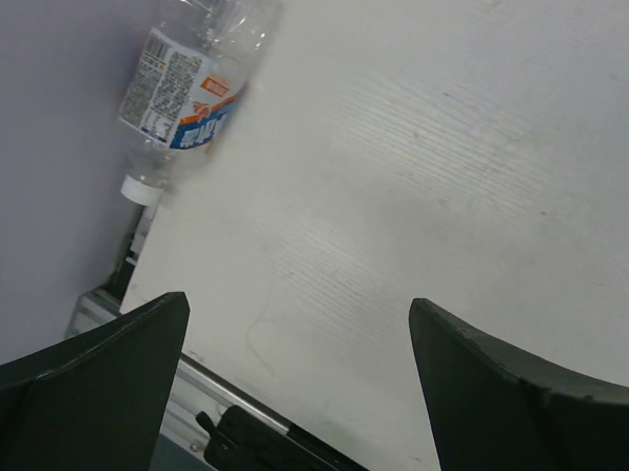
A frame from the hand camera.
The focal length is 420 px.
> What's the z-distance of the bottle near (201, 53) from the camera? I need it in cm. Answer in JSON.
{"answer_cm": 29.5}
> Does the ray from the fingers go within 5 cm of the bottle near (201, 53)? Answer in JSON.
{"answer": false}
